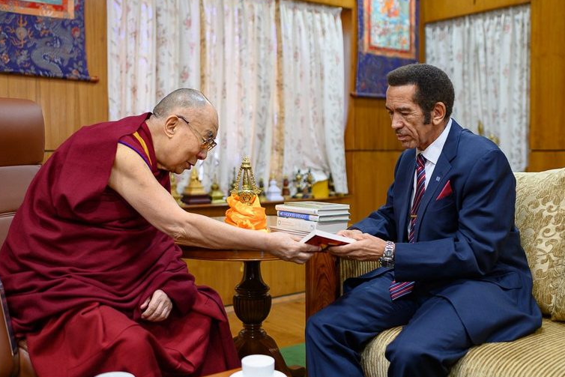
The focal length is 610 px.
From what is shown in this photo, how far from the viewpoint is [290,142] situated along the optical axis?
4752 mm

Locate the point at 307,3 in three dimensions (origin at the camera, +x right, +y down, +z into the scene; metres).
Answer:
(0.20, -1.45, 4.82)

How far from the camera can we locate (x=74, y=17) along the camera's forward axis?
3679 millimetres

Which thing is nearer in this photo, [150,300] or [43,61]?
[150,300]

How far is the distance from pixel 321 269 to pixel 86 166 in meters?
0.89

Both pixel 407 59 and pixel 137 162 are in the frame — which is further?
pixel 407 59

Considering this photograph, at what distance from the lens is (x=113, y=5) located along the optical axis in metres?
3.90

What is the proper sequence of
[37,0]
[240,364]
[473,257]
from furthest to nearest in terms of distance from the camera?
[37,0] → [240,364] → [473,257]

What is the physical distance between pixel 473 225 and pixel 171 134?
1001 mm

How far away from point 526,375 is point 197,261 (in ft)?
9.34

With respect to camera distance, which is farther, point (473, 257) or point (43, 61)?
point (43, 61)

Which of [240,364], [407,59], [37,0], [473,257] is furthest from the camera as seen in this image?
[407,59]

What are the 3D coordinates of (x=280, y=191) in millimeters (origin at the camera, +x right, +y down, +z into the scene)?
(-14, 23, 4664)

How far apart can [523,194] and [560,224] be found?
0.20 metres

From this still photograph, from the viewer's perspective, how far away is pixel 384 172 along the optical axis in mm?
5338

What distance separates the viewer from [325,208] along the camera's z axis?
2.33 m

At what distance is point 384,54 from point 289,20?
0.96m

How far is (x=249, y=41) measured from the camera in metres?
4.52

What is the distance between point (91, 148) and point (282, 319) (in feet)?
7.94

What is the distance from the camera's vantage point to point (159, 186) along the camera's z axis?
1902mm

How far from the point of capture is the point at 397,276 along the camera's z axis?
1.92 m

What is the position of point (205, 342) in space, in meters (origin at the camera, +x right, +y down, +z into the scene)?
(-0.25, 0.50, 1.98)

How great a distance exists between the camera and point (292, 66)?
4752mm
